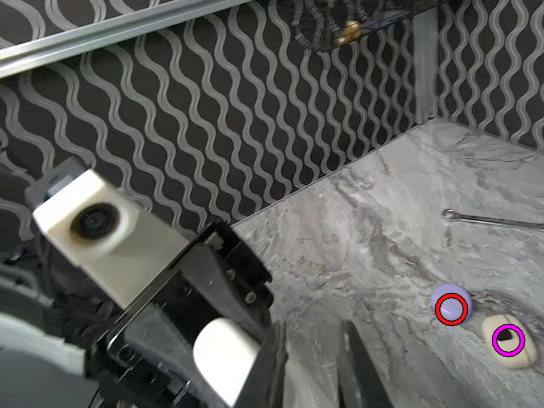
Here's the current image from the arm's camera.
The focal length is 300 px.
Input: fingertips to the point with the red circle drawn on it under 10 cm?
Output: No
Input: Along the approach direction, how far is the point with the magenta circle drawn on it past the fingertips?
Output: 15.7 cm
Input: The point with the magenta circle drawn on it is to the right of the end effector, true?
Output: Yes
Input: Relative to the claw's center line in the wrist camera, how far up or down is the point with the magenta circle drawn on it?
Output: Down by 22.9 cm
